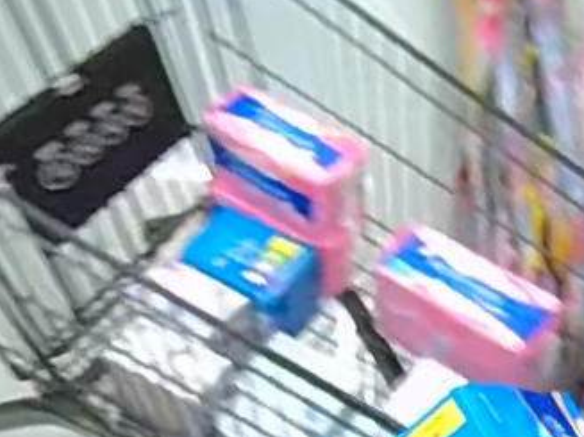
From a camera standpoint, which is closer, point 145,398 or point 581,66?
point 145,398

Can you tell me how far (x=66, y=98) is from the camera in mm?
1072

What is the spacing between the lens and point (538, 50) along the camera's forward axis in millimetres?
1412

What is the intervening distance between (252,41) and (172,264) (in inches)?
10.78

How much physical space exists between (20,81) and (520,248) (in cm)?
65.6

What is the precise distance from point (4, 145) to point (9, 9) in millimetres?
136

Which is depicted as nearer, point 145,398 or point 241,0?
point 145,398

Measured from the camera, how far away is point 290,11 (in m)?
1.107

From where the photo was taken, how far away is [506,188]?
1253 mm

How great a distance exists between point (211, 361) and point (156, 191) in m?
0.266

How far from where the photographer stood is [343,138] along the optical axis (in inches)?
44.34

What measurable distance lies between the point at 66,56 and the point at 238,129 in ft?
0.656

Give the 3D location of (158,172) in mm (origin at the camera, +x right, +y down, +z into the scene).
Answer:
(-155, -54, 1184)

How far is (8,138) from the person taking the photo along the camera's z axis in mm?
1033

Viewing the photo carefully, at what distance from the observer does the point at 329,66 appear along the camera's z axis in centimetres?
108.6

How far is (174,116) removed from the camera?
1.195m

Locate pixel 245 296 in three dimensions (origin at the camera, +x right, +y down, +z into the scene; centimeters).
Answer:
(-4.7, 8.1, 104.4)

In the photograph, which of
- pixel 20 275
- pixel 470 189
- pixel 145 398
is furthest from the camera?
pixel 470 189

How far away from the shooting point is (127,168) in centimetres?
115.2

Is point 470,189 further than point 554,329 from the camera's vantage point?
Yes

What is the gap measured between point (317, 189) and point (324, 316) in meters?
0.164

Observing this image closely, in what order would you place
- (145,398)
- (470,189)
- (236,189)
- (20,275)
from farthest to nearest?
(470,189), (236,189), (145,398), (20,275)

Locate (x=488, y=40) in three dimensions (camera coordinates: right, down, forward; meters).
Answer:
(0.363, -0.329, 1.836)
